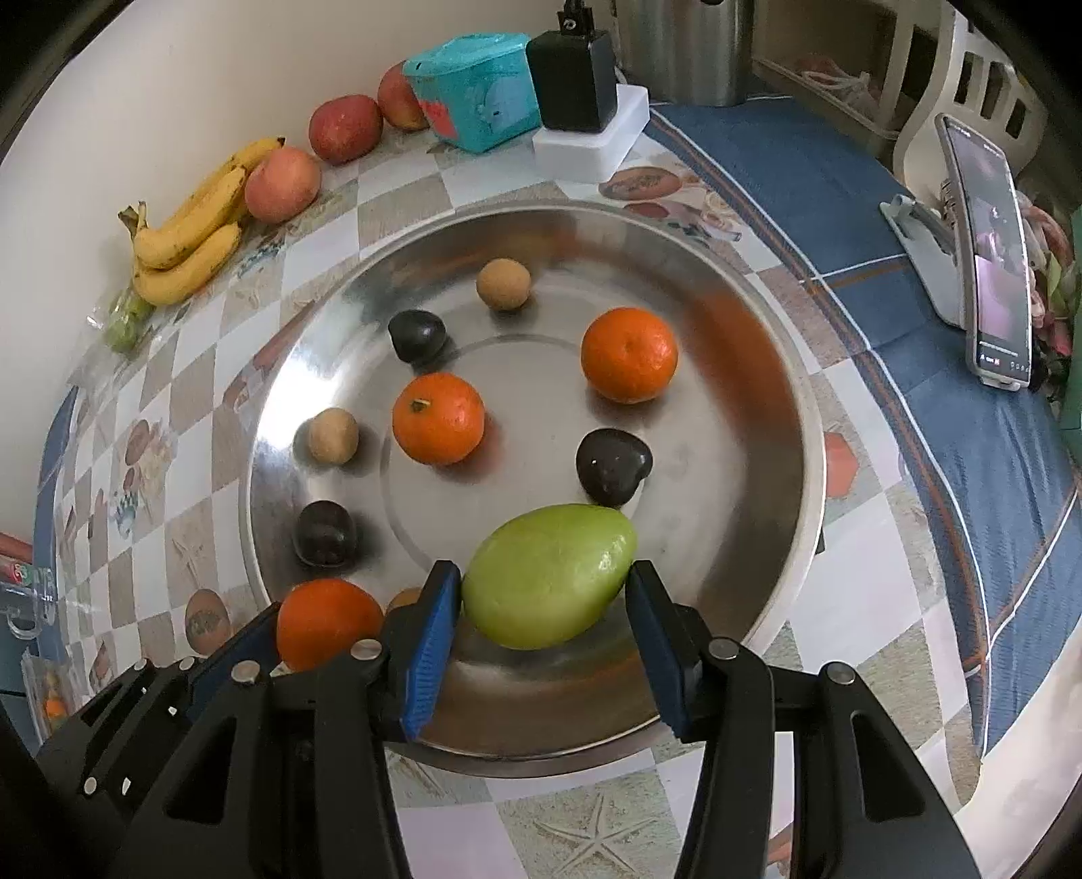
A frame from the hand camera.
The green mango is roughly 37mm across.
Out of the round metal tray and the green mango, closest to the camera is the green mango.
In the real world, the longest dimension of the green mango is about 53mm.
